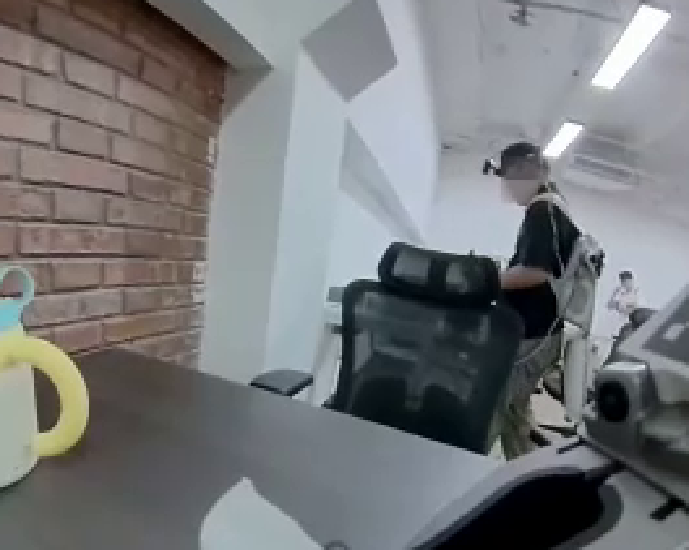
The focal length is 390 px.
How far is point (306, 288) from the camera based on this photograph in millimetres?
1206

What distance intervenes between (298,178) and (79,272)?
607 millimetres

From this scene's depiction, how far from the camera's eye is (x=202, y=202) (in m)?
0.985

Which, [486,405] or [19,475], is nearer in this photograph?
[19,475]

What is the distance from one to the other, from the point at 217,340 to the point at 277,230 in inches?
13.24

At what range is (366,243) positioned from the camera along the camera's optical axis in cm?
335.5

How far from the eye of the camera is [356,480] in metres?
0.392

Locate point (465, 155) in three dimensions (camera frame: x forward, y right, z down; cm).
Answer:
(598.6, 173.1, -172.7)

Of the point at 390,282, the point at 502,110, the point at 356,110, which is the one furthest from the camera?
the point at 502,110

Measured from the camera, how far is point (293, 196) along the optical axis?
40.91 inches

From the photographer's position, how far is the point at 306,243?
1.158m

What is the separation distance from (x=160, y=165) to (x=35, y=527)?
77.5 centimetres

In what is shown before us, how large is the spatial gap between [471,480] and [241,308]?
72.9 centimetres

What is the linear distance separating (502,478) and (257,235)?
900 mm

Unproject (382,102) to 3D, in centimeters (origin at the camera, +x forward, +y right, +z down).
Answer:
(209.2, 20.9, -86.6)

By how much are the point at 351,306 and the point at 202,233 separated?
1.664ft

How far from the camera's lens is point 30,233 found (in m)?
0.509

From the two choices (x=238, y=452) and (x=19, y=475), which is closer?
(x=19, y=475)

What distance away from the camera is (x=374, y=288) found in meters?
1.278

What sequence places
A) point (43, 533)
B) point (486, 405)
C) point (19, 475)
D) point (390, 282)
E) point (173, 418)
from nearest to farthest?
point (43, 533), point (19, 475), point (173, 418), point (486, 405), point (390, 282)

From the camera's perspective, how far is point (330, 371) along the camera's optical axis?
2462 mm

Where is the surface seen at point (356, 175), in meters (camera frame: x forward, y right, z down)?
(2.313, 0.072, -0.548)
